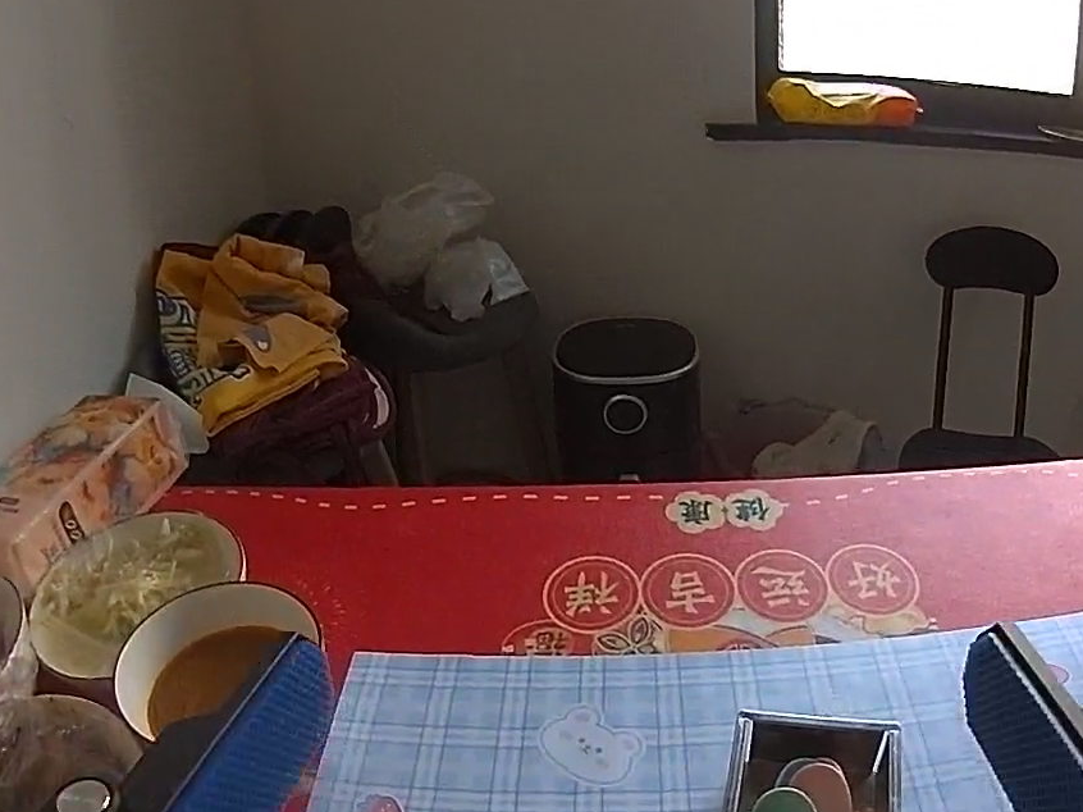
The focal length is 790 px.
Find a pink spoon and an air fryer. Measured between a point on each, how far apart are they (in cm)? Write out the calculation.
Pink spoon: at (828, 793), depth ≈ 38.1 cm
Air fryer: at (624, 389), depth ≈ 119.2 cm
Difference across the image ≈ 26.7 cm
Depth difference = 119.2 - 38.1 = 81.1 cm
Total distance = sqrt(difference across the image^2 + depth difference^2) = sqrt(26.7^2 + 81.1^2) = 85.4 cm
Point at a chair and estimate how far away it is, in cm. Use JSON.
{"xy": [992, 260], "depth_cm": 127.6}
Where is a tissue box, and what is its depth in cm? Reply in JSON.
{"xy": [60, 492], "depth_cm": 55.4}
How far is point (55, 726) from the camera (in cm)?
35.6
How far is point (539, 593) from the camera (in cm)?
59.1
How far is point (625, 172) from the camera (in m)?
1.275
